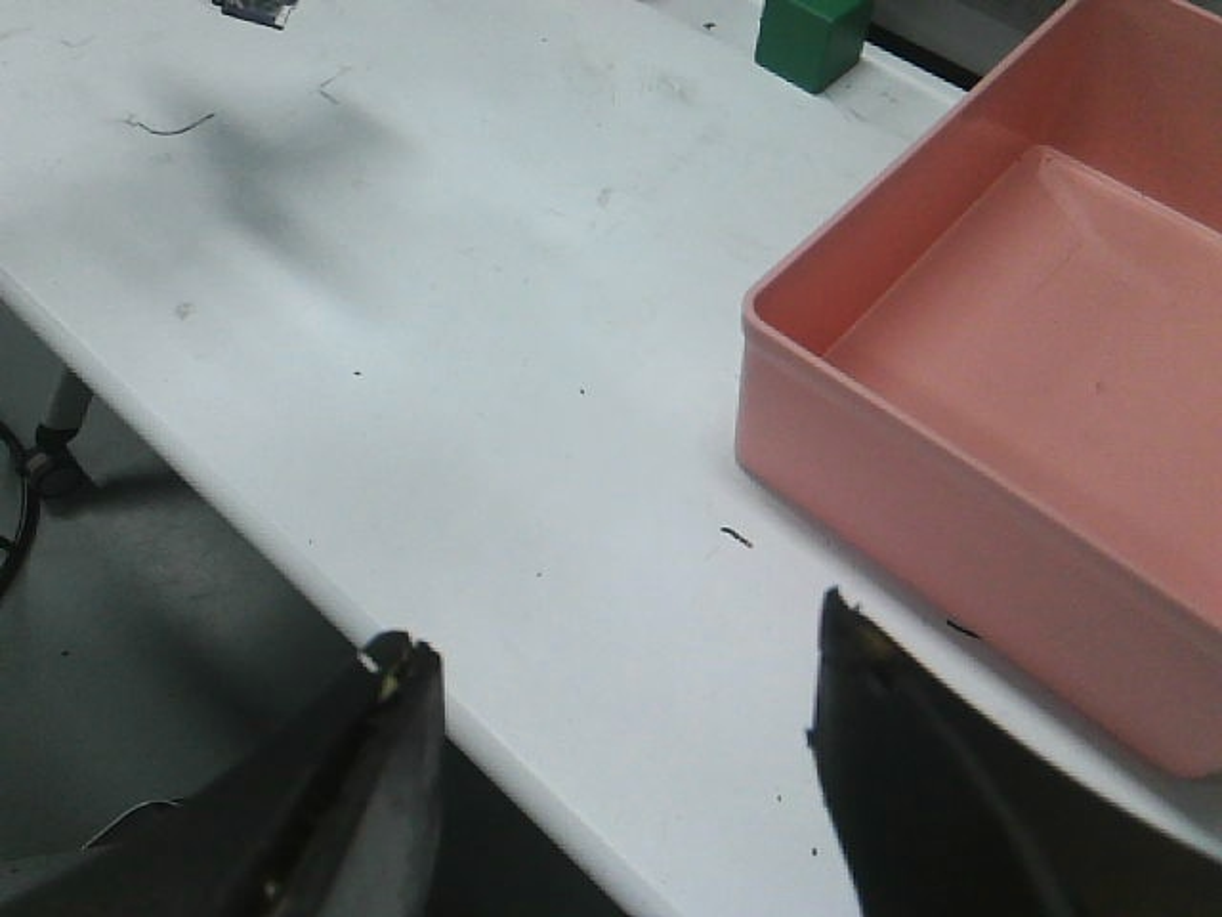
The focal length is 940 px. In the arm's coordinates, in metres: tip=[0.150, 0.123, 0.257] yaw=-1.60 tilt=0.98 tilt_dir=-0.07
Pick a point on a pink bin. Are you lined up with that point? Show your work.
Pink bin: at (982, 373)
Where the gripper would land, going straight down: below the picture
Offset right in the picture ≈ 0.188 m
Offset up in the picture ≈ 0.245 m
Picture right, in the arm's axes = (cos(yaw), sin(yaw)) = (cos(-1.60), sin(-1.60)) = (-0.029, -1.000)
Picture up, in the arm's axes = (-sin(yaw), cos(yaw)) = (1.000, -0.029)
Move = offset right × picture right + offset up × picture up = 0.188 × (-0.029, -1.000) + 0.245 × (1.000, -0.029) = (0.240, -0.195) m
Target = tip + move = (0.150, 0.123) + (0.240, -0.195) = (0.390, -0.072) m
Distance to move = √(0.240² + (-0.195)²) = 0.309 m
Lined up (within 0.02 m)? 0.309 ≥ 0.02, so no
